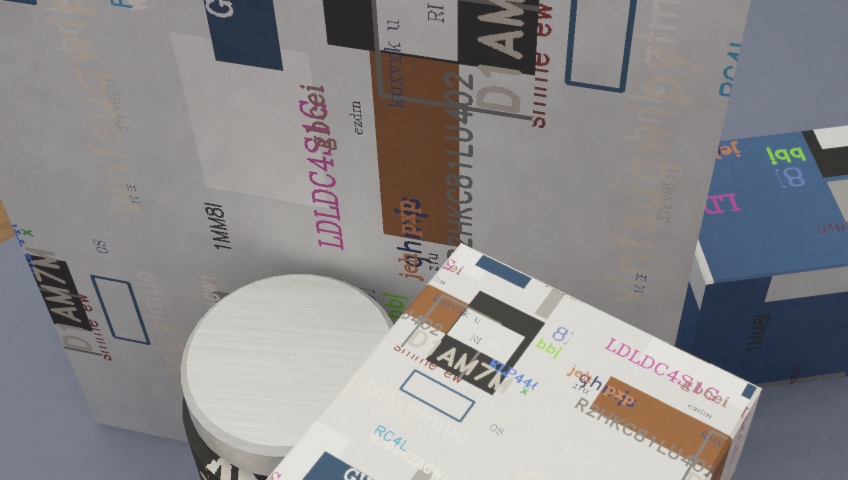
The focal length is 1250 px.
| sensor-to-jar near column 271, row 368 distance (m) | 0.344 |
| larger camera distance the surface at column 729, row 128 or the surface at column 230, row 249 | surface at column 729, row 128 |
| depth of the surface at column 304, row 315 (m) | 0.356 |
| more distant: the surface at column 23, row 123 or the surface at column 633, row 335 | surface at column 23, row 123 |
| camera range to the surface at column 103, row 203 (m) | 0.373 |
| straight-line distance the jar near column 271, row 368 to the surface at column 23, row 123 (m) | 0.099 |
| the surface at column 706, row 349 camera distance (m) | 0.459 |
